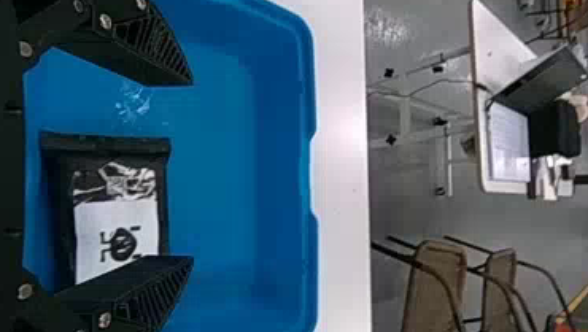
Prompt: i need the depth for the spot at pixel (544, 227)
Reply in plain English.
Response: Measured from the camera, the spot at pixel (544, 227) is 387 cm away.

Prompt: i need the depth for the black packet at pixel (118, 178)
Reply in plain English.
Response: Measured from the camera, the black packet at pixel (118, 178) is 27 cm away.

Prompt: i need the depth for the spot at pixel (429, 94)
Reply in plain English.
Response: Measured from the camera, the spot at pixel (429, 94) is 226 cm away.

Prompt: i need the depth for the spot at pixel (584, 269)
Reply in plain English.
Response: Measured from the camera, the spot at pixel (584, 269) is 531 cm away.

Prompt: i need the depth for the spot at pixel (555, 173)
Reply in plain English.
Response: Measured from the camera, the spot at pixel (555, 173) is 144 cm away.

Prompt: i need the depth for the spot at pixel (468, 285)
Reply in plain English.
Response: Measured from the camera, the spot at pixel (468, 285) is 241 cm away.

